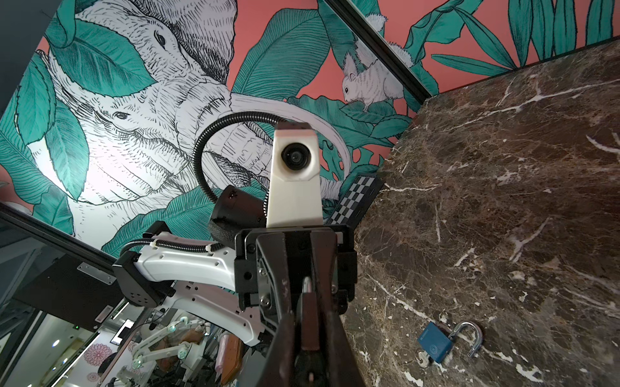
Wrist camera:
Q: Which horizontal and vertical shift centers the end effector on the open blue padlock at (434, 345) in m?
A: Right: 0.179 metres, then down: 0.215 metres
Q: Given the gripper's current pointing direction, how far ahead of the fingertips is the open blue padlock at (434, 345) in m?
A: About 0.120 metres
